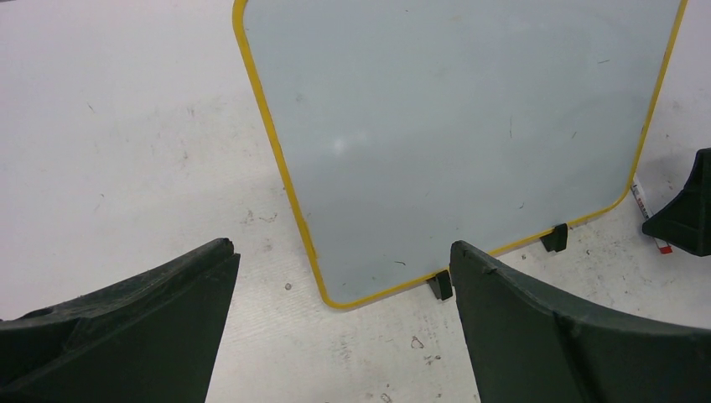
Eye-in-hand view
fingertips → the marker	448 mm.
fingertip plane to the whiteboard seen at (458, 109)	153 mm.
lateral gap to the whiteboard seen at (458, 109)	84 mm right.
